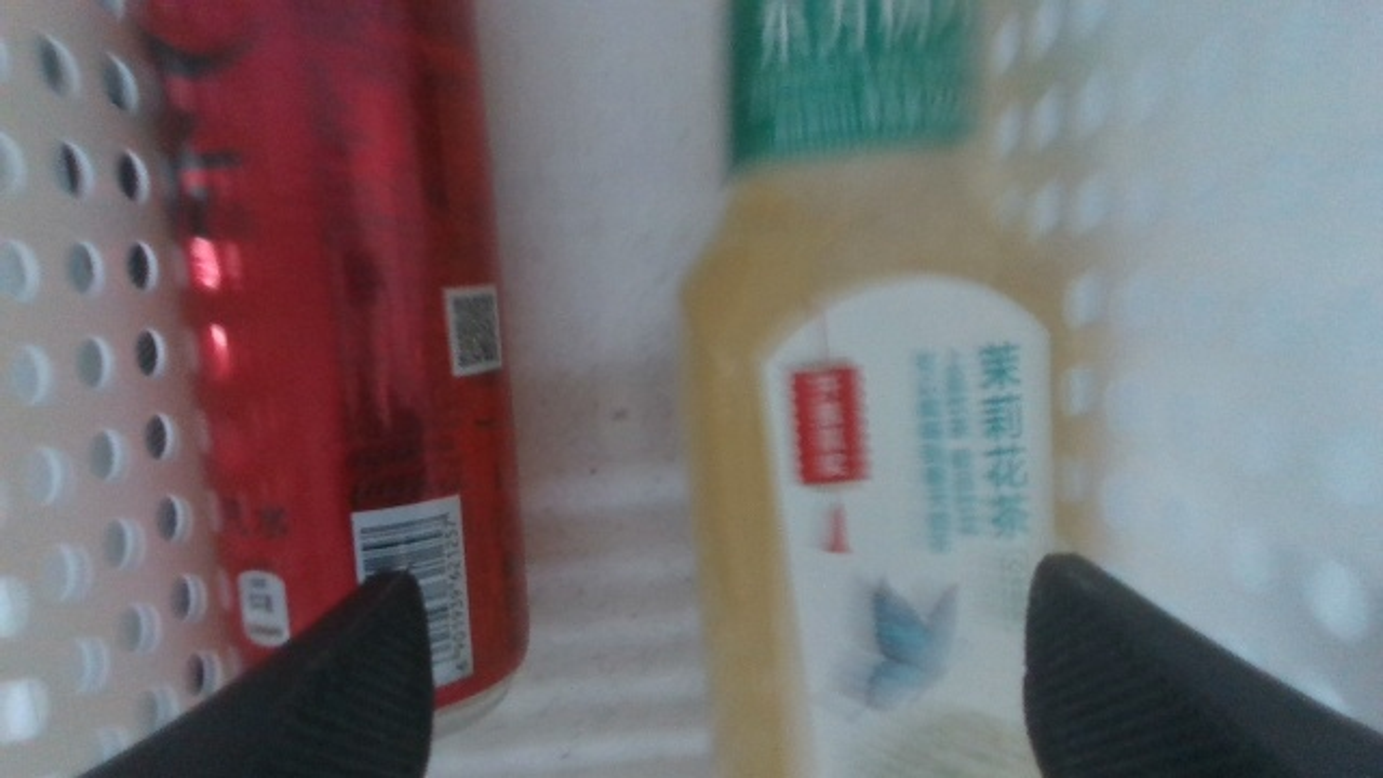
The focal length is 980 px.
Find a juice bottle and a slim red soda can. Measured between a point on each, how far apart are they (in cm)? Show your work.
Juice bottle: at (871, 303), depth ~ 16.9 cm
Slim red soda can: at (325, 115), depth ~ 16.5 cm
Offset across the image ~ 9.8 cm
Depth offset = 16.9 - 16.5 = 0.4 cm
Total distance = sqrt(offset across the image**2 + depth offset**2) = sqrt(9.8**2 + 0.4**2) = 9.8 cm
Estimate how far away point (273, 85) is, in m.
0.163
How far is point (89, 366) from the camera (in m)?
0.166
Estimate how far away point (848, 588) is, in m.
0.173
